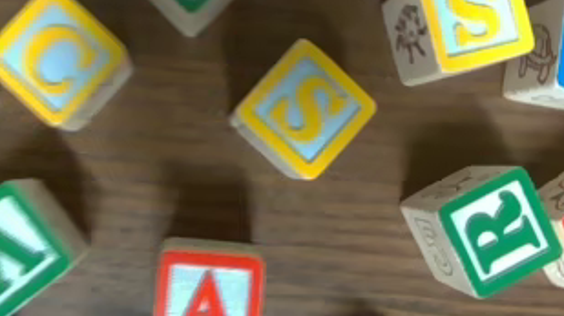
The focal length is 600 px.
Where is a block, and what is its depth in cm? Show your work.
Position in the image: (303, 114)
Endpoints: (265, 154), (342, 71)
Apparent size = sqrt((342 - 265)**2 + (154 - 71)**2) = 113 px
Physical size ~ 3.2 cm
Depth = focal length * physical size / apparent size = 600 * 3.2 / 113 = 17.0 cm
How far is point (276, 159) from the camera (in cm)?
18.1
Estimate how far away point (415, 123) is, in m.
0.201
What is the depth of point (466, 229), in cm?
17.1
